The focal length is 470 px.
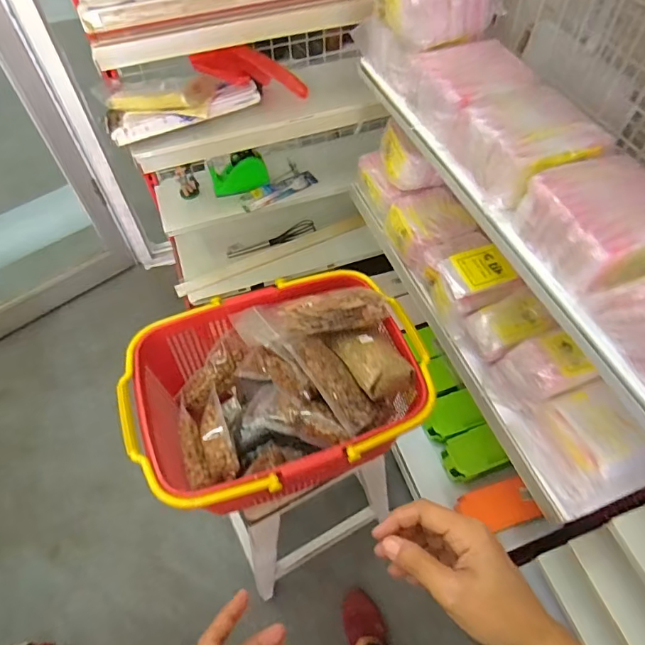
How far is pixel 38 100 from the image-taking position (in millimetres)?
1315

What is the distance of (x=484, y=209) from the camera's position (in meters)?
0.723

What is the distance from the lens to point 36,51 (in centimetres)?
122.2

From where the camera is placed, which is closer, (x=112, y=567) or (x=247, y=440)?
(x=247, y=440)

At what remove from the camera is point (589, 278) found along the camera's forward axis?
1.958 feet

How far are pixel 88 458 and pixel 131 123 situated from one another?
3.189 feet

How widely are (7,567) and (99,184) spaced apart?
1162 millimetres

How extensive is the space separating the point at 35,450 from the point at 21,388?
22.3 cm

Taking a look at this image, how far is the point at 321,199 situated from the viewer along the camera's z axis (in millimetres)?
1676

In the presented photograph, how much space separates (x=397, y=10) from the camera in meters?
0.799

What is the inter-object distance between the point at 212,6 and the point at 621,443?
122.1 cm

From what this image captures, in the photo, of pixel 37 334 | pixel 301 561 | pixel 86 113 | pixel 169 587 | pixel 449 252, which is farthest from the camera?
pixel 37 334

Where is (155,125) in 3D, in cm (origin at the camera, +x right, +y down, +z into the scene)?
(-41.1, -48.4, 116.5)

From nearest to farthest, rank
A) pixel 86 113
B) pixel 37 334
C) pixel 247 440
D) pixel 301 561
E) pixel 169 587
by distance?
pixel 247 440, pixel 301 561, pixel 169 587, pixel 86 113, pixel 37 334

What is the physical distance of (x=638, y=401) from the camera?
1.815 feet

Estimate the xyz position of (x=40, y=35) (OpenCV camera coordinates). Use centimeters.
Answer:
(-70.8, -71.9, 119.0)

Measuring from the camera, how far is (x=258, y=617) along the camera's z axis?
46.97 inches

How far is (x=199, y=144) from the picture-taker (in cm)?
123.8

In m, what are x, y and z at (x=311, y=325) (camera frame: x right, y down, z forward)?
(-0.016, 0.005, 0.681)

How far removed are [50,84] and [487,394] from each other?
1.375m

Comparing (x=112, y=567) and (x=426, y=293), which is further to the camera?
(x=112, y=567)

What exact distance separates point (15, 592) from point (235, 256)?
1.137 m

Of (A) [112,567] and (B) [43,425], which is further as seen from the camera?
(B) [43,425]
